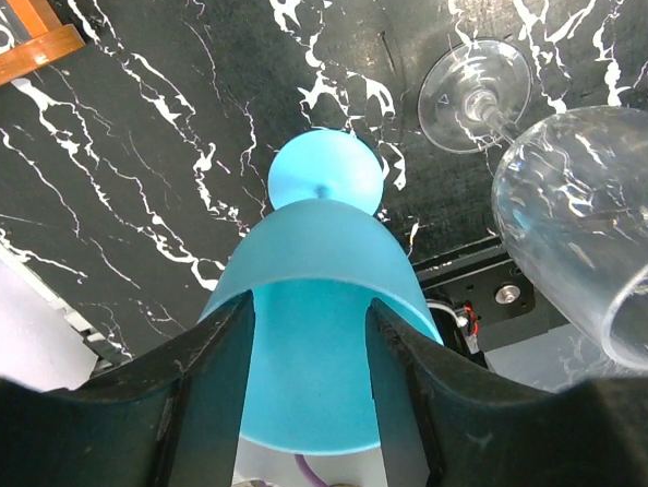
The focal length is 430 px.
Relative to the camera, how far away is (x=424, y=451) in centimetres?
7.0

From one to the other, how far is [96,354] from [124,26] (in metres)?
0.319

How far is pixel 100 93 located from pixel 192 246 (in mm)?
115

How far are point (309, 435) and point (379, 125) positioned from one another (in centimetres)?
18.3

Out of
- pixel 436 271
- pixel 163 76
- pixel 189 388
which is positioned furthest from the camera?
pixel 436 271

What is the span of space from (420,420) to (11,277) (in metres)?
0.390

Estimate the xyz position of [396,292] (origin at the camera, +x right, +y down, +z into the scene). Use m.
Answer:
(0.023, 0.015, 0.135)

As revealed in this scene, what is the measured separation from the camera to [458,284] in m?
0.354

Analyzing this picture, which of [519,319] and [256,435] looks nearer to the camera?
[256,435]

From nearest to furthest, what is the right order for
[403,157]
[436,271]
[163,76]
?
[163,76]
[403,157]
[436,271]

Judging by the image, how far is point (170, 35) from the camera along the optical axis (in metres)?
0.227

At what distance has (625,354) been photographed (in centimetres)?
13.2

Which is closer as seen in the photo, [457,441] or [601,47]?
[457,441]

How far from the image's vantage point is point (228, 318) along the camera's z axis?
11.8cm

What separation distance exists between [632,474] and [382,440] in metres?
0.089

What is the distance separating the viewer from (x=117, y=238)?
0.299 metres

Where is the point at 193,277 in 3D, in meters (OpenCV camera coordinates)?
(-0.100, 0.027, 0.326)

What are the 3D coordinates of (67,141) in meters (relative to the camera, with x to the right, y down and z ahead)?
(-0.156, -0.062, 0.255)

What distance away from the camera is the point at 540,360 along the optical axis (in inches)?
16.77

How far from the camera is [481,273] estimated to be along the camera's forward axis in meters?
0.348

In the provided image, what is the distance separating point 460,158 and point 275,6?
14.7 centimetres

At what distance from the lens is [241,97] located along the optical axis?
0.818 feet

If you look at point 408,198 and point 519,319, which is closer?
point 408,198
